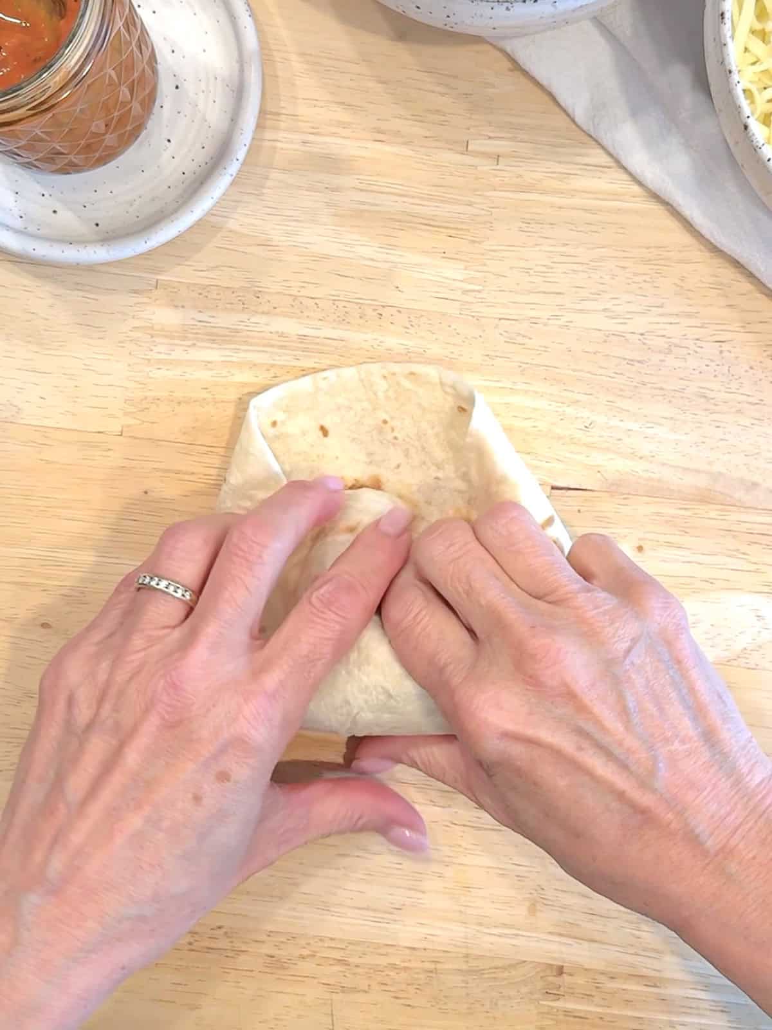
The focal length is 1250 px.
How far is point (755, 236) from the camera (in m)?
0.451
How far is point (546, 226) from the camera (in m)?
0.462
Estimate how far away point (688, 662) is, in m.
0.385
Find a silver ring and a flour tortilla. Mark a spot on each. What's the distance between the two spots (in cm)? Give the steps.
Silver ring: pixel (167, 588), depth ≈ 39.0 cm
Flour tortilla: pixel (378, 472), depth ≈ 45.2 cm
Offset across the image ≈ 7.6 cm
Depth offset = 45.2 - 39.0 = 6.2 cm
Distance = √(offset across the image² + depth offset²) = √(7.6² + 6.2²) = 9.8 cm
